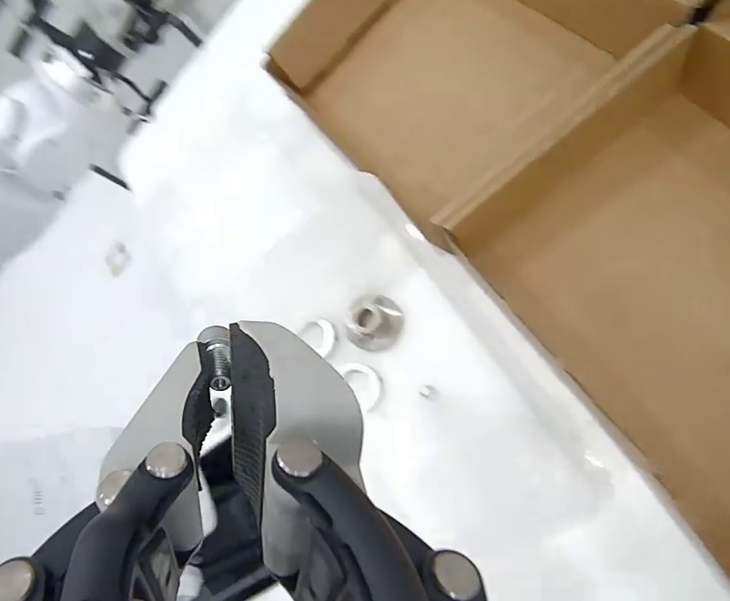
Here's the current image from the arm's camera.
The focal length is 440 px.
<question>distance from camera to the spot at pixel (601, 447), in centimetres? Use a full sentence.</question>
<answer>In camera coordinates, the spot at pixel (601, 447) has a depth of 35.4 cm.</answer>
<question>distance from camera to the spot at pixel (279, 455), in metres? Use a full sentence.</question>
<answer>Seen from the camera, the spot at pixel (279, 455) lies at a depth of 0.081 m.</answer>
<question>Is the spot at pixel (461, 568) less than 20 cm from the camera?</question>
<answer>Yep.</answer>
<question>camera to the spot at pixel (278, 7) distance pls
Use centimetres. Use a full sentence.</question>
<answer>From where the picture was taken, the spot at pixel (278, 7) is about 63.0 cm away.</answer>
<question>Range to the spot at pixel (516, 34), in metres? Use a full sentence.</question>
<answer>From the lens, the spot at pixel (516, 34) is about 0.475 m away.</answer>
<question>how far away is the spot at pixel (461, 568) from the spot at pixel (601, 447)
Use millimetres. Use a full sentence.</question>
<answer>The direct distance between the spot at pixel (601, 447) and the spot at pixel (461, 568) works out to 330 mm.</answer>
